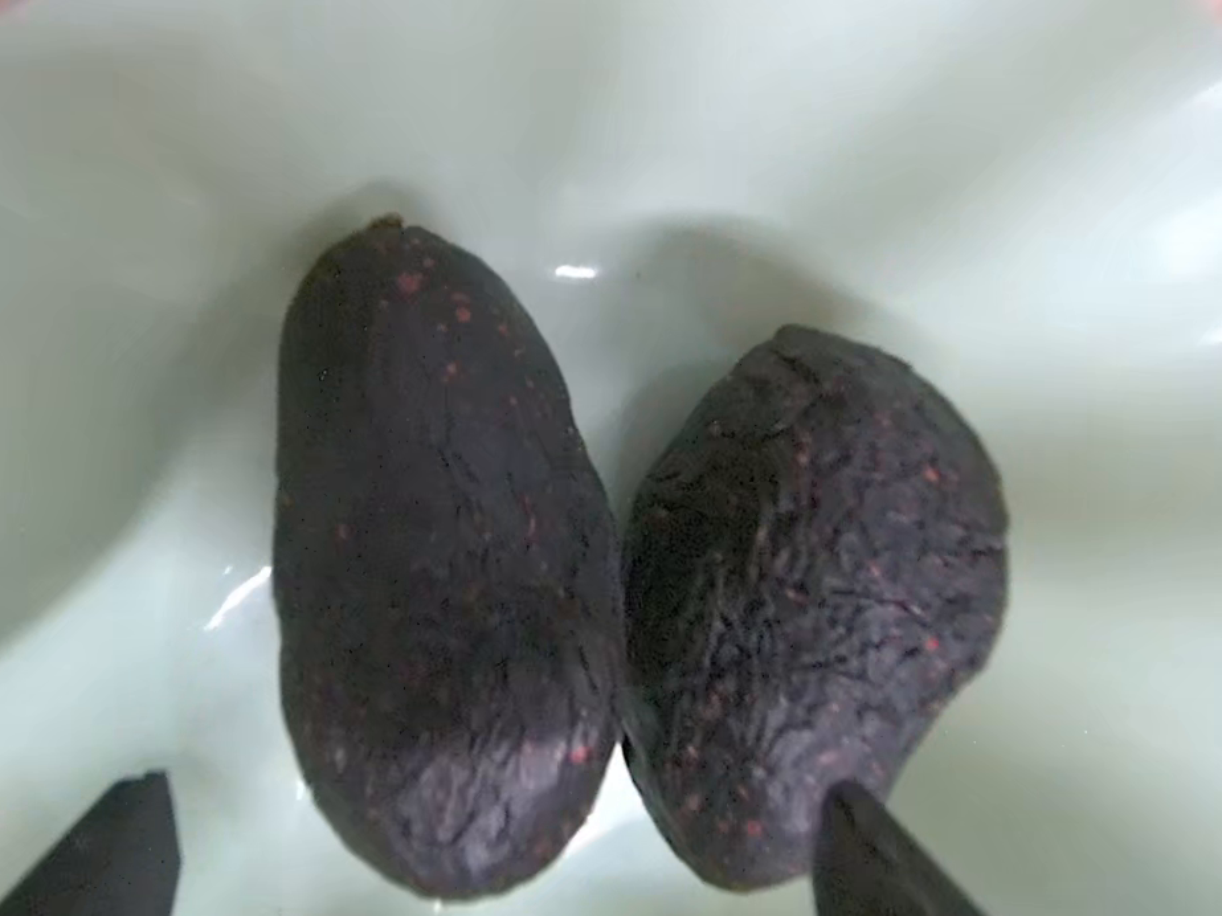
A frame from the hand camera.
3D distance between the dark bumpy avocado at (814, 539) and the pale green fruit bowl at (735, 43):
7cm
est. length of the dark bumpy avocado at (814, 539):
8cm
